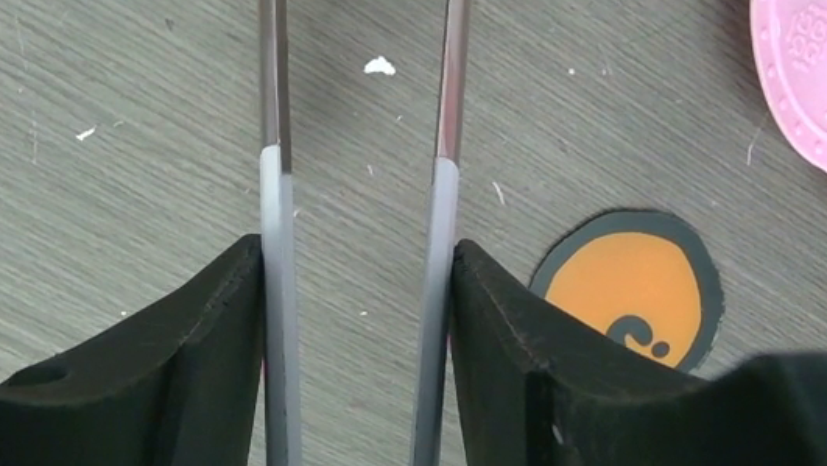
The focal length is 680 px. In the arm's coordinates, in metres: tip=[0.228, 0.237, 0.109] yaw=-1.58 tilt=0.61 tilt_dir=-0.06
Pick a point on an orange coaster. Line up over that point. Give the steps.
Orange coaster: at (626, 276)
Spot straight below the gripper: (348, 147)
Error right in the picture ~ 0.108 m
Error up in the picture ~ -0.053 m
Picture right, in the arm's axes = (cos(yaw), sin(yaw)) = (cos(-1.58), sin(-1.58)) = (-0.009, -1.000)
Picture up, in the arm's axes = (-sin(yaw), cos(yaw)) = (1.000, -0.009)
Move = error right * picture right + error up * picture up = 0.108 * (-0.009, -1.000) + (-0.053) * (1.000, -0.009) = (-0.054, -0.108) m
Target = tip + move = (0.228, 0.237) + (-0.054, -0.108) = (0.174, 0.129) m
Distance to move = sqrt((-0.054)**2 + (-0.108)**2) = 0.121 m
Already lined up (within 0.02 m)? 0.121 >= 0.02, so no
